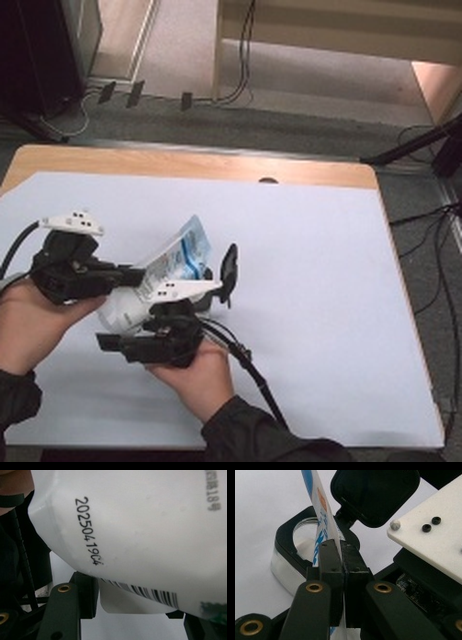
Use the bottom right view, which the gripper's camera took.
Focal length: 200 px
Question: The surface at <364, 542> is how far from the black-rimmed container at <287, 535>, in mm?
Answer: approximately 173 mm

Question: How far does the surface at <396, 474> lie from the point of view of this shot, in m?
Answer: approximately 0.183 m

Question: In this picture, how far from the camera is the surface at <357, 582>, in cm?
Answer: approximately 8.6 cm

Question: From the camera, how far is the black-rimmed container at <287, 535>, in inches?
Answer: approximately 7.3 in

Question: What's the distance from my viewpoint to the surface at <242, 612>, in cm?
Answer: approximately 20.7 cm

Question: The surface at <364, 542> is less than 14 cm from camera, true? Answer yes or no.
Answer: no

